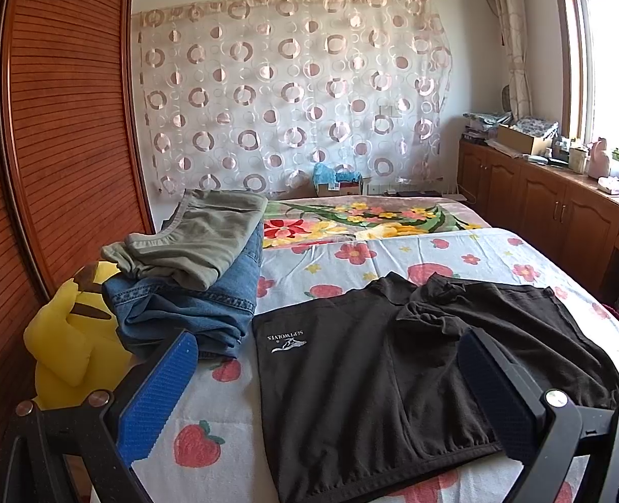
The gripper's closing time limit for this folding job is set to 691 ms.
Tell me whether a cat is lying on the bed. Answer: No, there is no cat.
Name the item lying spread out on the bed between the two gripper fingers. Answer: A dark piece of clothing
What's the camera's distance to the yellow plush toy at column 70, row 340? Use cm. Roughly is fine. Answer: 44 cm
Can you measure the yellow plush toy at column 70, row 340 to pixel column 463, row 349? Use cm. Roughly is fine. Answer: 61 cm
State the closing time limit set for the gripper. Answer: The gripper's closing time limit is 691 ms.
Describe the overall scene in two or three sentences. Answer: A bedroom is seen from behind a two-fingered gripper facing a bed with a strawberry and flower patterned sheet. Clothes are on the bed, some stacked and one spread flat, with a yellow plush toy at the left. A wooden wardrobe, a patterned curtain on the far wall and a row of wooden cabinets by a window surround the bed.
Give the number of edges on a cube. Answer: Twelve edges
